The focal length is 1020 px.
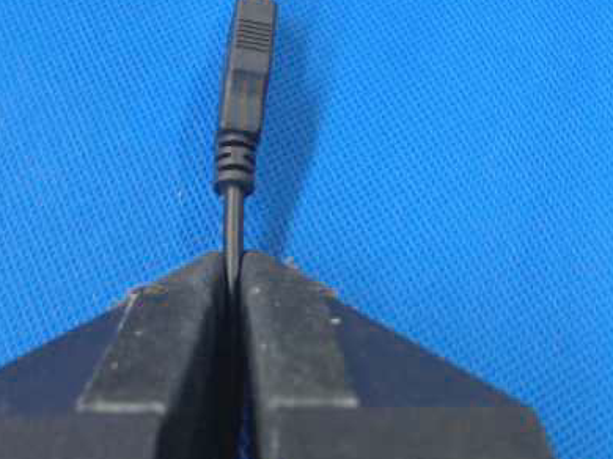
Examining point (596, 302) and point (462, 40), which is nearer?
point (596, 302)

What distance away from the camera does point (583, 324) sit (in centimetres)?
15.2

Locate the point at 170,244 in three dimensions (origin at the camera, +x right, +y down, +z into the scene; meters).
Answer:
(-0.023, 0.002, 0.169)

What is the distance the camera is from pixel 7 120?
16.4 cm

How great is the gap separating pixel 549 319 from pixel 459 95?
4.0cm

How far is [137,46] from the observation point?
0.563 feet

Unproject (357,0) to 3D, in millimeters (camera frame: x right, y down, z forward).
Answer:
(9, -39, 177)

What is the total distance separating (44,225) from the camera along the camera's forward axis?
0.510 feet

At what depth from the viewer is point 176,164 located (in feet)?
0.532

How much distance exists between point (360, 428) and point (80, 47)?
0.370 feet

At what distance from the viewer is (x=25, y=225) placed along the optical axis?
155mm

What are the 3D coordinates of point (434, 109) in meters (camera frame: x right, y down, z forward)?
(0.021, -0.019, 0.167)

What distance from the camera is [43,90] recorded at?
6.57 inches

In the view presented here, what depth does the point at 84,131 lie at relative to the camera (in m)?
0.164

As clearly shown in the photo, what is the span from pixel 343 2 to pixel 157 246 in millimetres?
52

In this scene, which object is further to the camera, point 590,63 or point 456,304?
point 590,63

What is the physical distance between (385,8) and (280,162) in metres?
0.033

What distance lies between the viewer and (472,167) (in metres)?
0.163

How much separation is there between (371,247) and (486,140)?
2.7cm

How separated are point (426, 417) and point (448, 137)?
0.092m
